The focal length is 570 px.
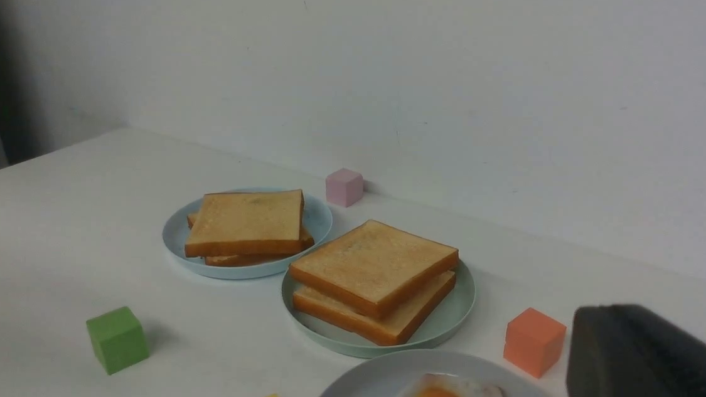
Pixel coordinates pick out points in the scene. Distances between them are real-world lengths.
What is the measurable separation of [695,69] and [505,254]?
0.850ft

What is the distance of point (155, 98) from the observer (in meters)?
0.954

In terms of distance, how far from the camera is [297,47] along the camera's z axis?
74.8cm

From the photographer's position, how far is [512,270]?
0.600 metres

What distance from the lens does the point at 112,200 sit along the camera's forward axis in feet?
2.538

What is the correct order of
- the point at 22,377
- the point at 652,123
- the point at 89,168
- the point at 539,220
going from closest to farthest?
the point at 22,377 < the point at 652,123 < the point at 539,220 < the point at 89,168

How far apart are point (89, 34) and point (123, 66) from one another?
0.272 ft

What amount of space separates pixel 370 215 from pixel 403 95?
0.155m

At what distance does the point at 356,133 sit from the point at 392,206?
0.108 metres

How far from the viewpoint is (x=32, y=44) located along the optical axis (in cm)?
108.4

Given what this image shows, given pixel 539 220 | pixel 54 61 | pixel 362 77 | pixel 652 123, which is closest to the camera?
pixel 652 123

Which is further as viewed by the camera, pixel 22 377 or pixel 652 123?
pixel 652 123

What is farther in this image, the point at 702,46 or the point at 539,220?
the point at 539,220

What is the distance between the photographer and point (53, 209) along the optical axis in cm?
75.4

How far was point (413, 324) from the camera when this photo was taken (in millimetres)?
502

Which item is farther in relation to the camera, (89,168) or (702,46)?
(89,168)

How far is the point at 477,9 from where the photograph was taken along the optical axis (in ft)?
1.953

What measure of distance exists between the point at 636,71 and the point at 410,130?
264mm

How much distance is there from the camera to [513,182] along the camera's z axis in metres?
0.652

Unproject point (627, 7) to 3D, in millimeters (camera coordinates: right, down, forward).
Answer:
(251, -175, 516)

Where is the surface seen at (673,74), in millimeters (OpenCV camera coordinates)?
(296, -115, 516)

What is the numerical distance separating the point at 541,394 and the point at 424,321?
13.1cm

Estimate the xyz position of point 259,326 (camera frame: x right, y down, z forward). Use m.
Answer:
(-0.086, 0.118, 0.526)
